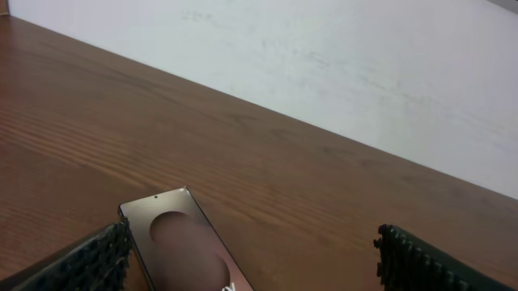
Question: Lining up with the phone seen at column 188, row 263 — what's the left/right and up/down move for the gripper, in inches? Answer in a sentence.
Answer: Shift 2.7in left and 5.3in down.

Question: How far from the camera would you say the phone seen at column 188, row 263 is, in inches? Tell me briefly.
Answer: 9.6in, roughly.

